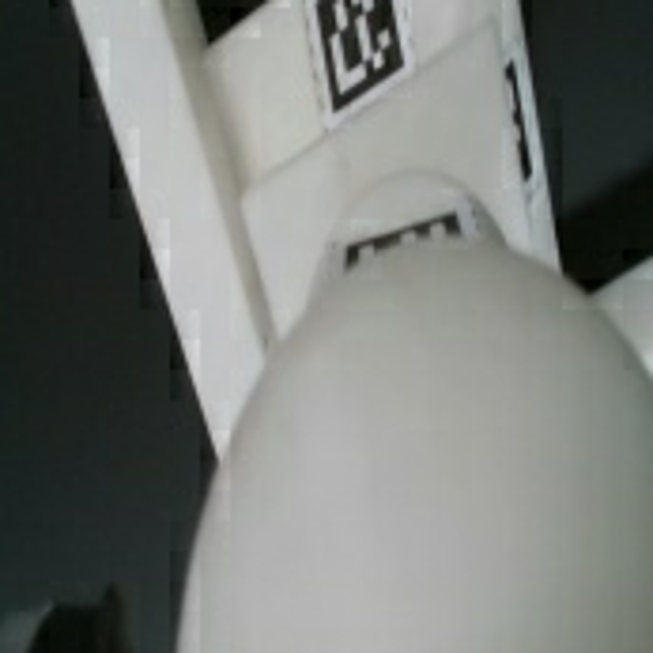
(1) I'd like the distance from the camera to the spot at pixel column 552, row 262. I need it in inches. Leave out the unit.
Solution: 7.0
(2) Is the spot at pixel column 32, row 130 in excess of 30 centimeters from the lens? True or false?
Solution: false
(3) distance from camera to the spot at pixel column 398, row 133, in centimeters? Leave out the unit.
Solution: 11.8
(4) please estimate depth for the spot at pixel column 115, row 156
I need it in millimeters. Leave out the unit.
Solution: 189
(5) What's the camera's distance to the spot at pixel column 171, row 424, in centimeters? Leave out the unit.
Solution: 20.9
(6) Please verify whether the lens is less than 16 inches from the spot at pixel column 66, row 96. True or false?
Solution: true
